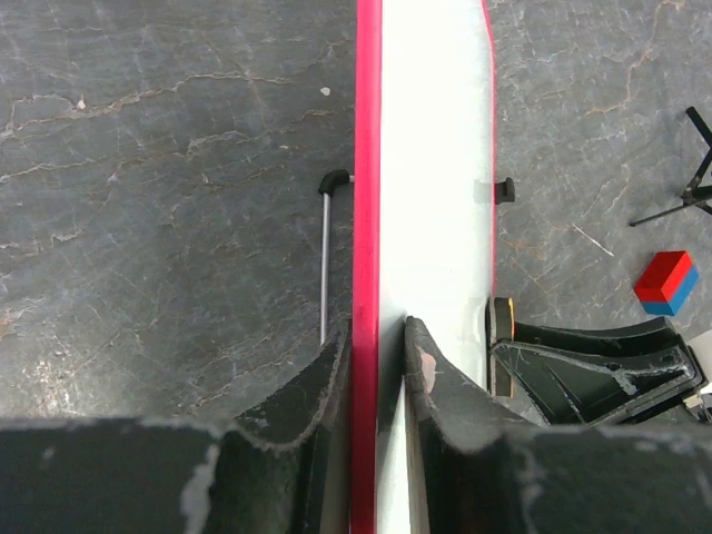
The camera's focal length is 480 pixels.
Checking: how far is the surface at 557,292 from my camera right now? (Unit: centimetres) Tell me briefly.
=> 45.3 cm.
Tell me how far into the scene the surface at 322,362 sits, measured from the camera. (Unit: centimetres) Tell me briefly.
=> Somewhere near 10.8 cm.
Okay, the surface at 171,206 versus the surface at 399,356: which one's closer to the camera? Tell me briefly.
=> The closer one is the surface at 399,356.
What's the camera depth reading for the surface at 288,405? (Unit: centimetres) Tell me briefly.
=> Close to 8.5 cm.
does the camera sit more than 40 cm from the surface at 231,231
(yes/no)
=> no
For the log: distance between the surface at 322,362 and the surface at 557,292? (Unit: centimetres) Tell me briefly.
=> Best guess: 40.1 cm.
